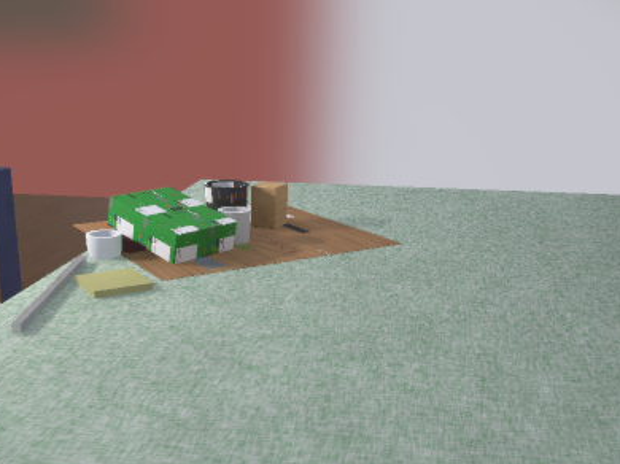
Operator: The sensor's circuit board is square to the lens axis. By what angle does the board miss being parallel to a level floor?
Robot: 77°.
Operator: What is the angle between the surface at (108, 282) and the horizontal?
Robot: 1°.
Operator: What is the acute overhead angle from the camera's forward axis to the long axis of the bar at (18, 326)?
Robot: 1°.
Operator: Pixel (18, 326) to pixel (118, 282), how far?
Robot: 154 mm.
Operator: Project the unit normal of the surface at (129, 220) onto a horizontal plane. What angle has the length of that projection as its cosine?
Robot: 1°.
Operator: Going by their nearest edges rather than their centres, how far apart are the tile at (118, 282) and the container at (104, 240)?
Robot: 74 mm.
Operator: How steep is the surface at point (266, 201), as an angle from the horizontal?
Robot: 90°.
